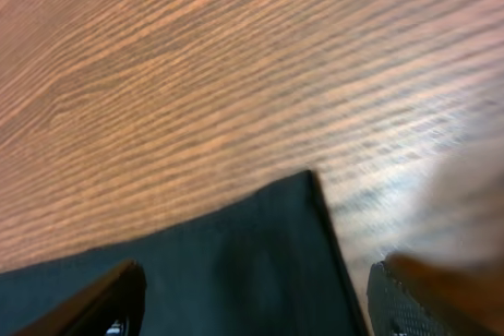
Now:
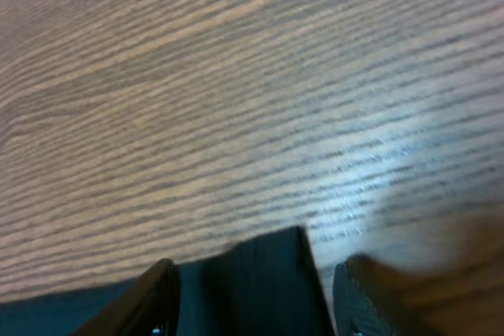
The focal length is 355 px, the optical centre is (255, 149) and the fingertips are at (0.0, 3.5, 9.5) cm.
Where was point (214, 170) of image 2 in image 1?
[232, 127]
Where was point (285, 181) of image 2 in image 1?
[296, 131]
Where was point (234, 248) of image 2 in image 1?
[253, 195]
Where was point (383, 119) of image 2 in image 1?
[385, 65]
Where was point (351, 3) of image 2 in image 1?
out of view
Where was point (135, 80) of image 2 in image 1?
[158, 51]
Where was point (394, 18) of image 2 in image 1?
out of view
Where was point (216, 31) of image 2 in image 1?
out of view
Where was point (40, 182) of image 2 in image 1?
[83, 152]
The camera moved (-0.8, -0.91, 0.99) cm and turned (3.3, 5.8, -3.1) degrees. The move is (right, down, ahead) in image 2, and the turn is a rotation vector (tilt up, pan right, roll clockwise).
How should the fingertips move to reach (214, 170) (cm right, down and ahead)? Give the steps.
Match in image 1: (232, 127)
Lens distortion: small
With the camera's turn undone = (232, 127) rotated by (-3.3, -5.8, 3.1) degrees = (196, 145)
Parallax in y = 145 - 170 = -25 px
Pixels from centre = 145 - 149 = -4 px
Depth = (focal length × move down - pixels from centre × move ahead) / parallax = (355 × (-0.91) - (-4) × 0.99) / (-25) = (-323.05 - (-3.96)) / (-25) = -319.09 / (-25) = 12.8 cm
Right of the camera = (x - centre x) × depth / focal length = (214 - 255) × 12.8 / 355 = -1.5 cm
Down from the camera = (y - centre y) × depth / focal length = (170 - 149) × 12.8 / 355 = 0.8 cm
Offset = (right, down, depth) - fingertips = (-1.5, 0.8, 12.8) - (0.0, 3.5, 9.5) = (-1.5, -2.7, 3.3) cm
Between the fingers? no
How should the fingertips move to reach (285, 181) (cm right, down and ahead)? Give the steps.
Match in image 1: (296, 131)
Lens distortion: small
With the camera's turn undone = (296, 131) rotated by (-3.3, -5.8, 3.1) degrees = (260, 153)
Parallax in y = 153 - 181 = -28 px
Pixels from centre = 153 - 149 = 4 px
Depth = (focal length × move down - pixels from centre × move ahead) / parallax = (355 × (-0.91) - 4 × 0.99) / (-28) = (-323.05 - 3.96) / (-28) = -327.01 / (-28) = 11.7 cm
Right of the camera = (x - centre x) × depth / focal length = (285 - 255) × 11.7 / 355 = 1.0 cm
Down from the camera = (y - centre y) × depth / focal length = (181 - 149) × 11.7 / 355 = 1.1 cm
Offset = (right, down, depth) - fingertips = (1.0, 1.1, 11.7) - (0.0, 3.5, 9.5) = (1.0, -2.4, 2.2) cm
Between the fingers? no
